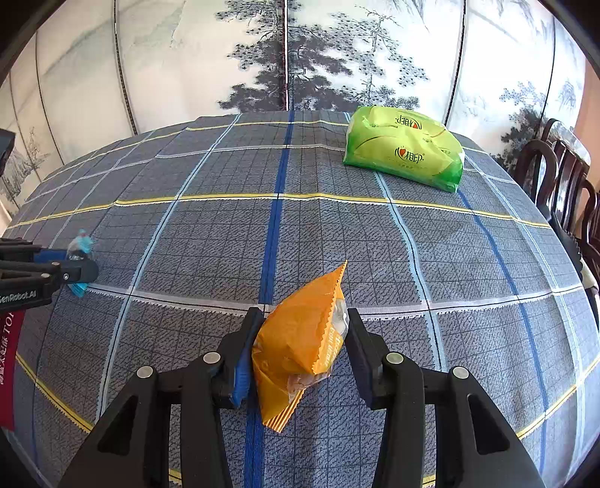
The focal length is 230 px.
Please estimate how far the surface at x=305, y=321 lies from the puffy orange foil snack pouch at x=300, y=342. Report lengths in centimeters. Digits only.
0.9
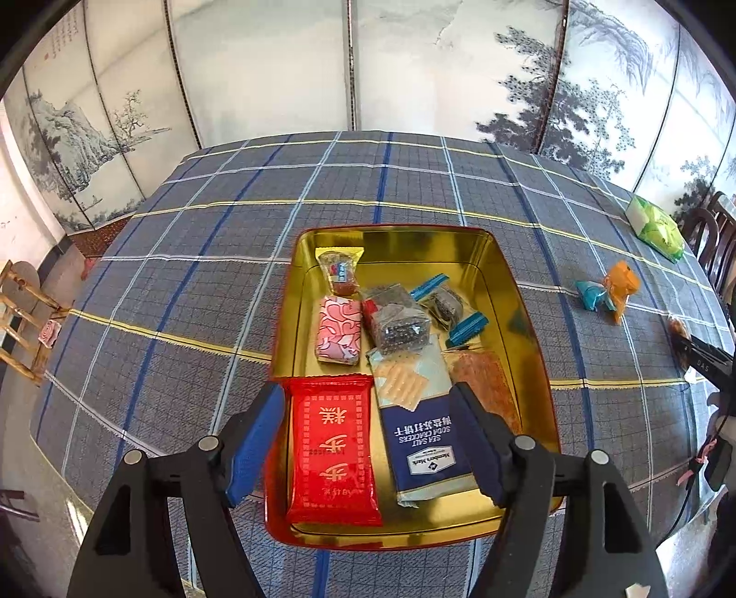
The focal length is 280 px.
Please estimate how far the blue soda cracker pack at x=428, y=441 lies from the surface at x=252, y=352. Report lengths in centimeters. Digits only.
15.8
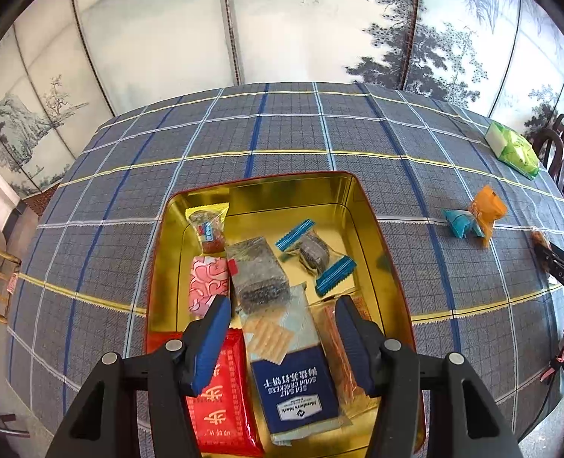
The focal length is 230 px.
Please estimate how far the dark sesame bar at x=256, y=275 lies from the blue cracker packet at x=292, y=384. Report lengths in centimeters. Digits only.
8.3
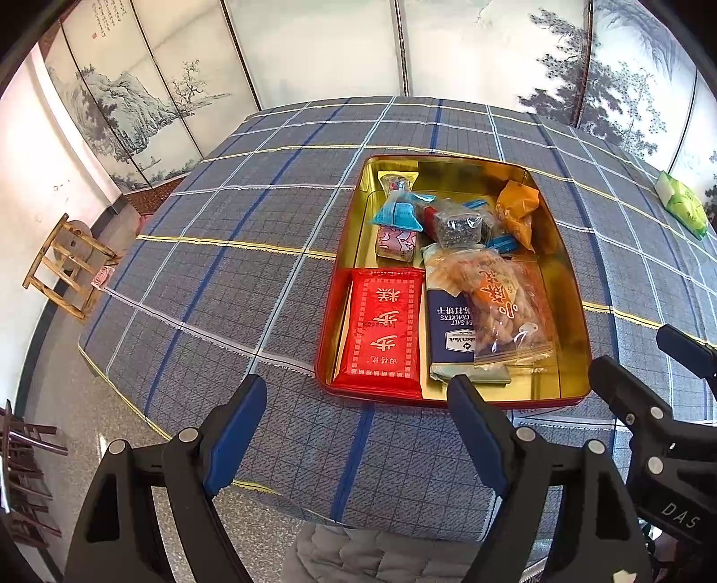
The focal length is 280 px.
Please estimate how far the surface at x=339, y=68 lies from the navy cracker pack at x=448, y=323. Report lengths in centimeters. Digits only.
79.4
